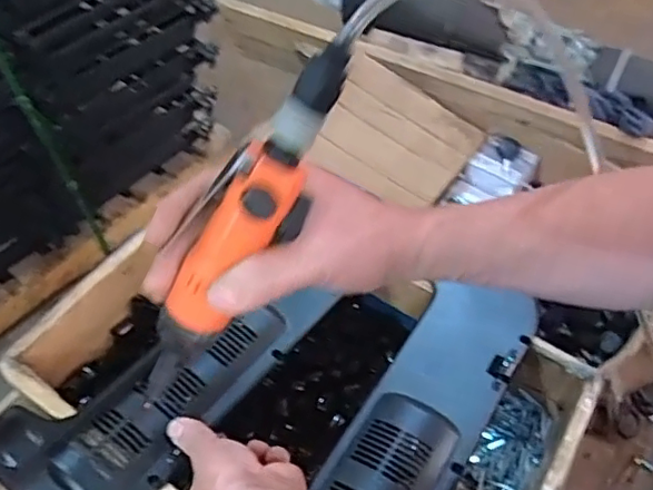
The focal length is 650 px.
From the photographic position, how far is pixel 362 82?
3.279ft

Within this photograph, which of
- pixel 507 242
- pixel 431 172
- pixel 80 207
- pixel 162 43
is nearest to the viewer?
pixel 507 242

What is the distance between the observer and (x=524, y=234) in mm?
413

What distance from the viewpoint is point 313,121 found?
0.336 meters

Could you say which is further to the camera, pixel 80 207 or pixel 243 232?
pixel 80 207

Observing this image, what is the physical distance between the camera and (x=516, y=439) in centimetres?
73.4

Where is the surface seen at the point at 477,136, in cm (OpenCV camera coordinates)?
(22.6, -16.2, 96.5)

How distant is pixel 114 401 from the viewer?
63.1 cm

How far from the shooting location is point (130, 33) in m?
1.945

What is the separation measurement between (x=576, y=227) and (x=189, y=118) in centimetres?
168.6

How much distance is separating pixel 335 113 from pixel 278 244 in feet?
2.025

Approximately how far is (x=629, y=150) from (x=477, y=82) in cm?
23.9

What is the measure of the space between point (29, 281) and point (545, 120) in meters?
1.358

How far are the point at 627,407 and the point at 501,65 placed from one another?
54.5cm

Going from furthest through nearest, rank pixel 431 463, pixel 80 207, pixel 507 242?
1. pixel 80 207
2. pixel 431 463
3. pixel 507 242

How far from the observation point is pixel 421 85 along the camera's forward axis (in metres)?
0.999

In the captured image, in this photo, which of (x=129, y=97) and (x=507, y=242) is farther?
(x=129, y=97)

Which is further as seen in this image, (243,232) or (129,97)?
(129,97)

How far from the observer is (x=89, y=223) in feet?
5.672

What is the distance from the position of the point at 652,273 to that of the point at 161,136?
177.0cm

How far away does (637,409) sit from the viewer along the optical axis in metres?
0.868

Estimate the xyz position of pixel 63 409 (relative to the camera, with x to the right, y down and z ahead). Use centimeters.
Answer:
(-25.0, 15.7, 64.1)

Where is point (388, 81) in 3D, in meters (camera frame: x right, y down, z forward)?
(0.096, -0.250, 1.001)
